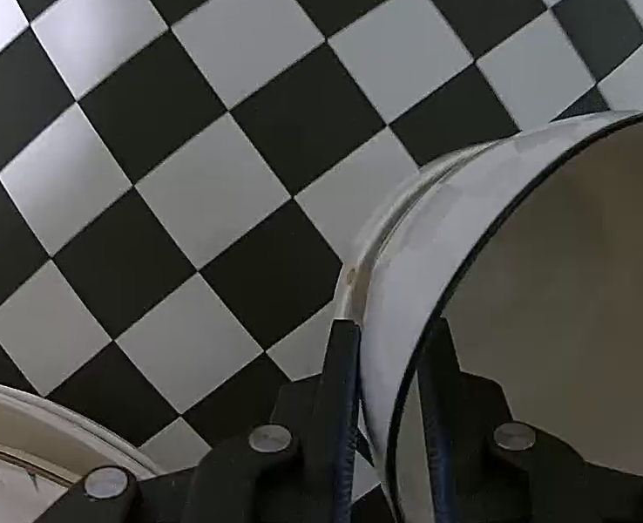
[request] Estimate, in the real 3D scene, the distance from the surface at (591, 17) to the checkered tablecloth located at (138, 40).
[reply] 180 mm
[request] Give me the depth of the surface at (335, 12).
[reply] 174 mm
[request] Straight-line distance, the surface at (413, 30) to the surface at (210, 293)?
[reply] 119 mm
